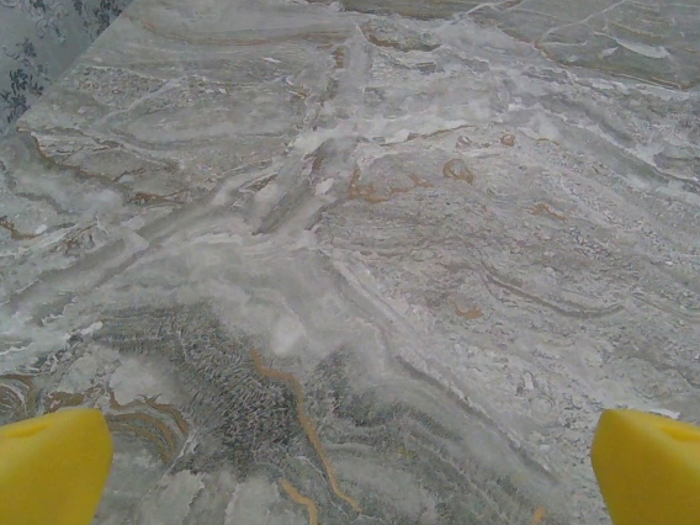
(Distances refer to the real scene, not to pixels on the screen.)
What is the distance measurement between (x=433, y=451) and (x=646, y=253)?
11.8 cm

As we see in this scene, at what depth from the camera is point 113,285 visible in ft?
0.62

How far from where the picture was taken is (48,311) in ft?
0.60

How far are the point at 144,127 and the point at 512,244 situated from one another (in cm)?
19.2

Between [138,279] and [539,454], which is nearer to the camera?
[539,454]

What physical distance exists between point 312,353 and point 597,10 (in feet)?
0.96

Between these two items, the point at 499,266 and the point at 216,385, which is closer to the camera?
the point at 216,385

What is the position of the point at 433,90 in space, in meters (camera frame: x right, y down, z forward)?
(0.045, -0.093, 0.260)

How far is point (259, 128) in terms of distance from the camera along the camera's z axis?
245mm

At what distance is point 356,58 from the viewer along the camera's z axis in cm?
28.2

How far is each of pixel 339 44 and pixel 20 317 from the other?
224 mm

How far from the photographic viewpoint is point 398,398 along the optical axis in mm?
159

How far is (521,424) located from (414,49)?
22.3 centimetres

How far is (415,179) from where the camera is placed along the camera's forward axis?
220 millimetres

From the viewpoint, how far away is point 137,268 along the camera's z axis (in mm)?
194

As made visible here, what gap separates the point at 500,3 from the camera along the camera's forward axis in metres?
0.32

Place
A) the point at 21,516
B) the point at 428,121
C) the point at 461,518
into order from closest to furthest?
the point at 21,516 < the point at 461,518 < the point at 428,121

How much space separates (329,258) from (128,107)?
0.16m

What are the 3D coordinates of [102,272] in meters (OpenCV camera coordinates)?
(-0.100, 0.004, 0.194)

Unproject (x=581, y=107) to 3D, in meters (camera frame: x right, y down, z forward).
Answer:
(0.119, -0.080, 0.248)

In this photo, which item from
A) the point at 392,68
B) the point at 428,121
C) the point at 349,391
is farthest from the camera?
the point at 392,68

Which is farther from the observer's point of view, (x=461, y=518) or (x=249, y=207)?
(x=249, y=207)

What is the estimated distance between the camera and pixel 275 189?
0.22 m
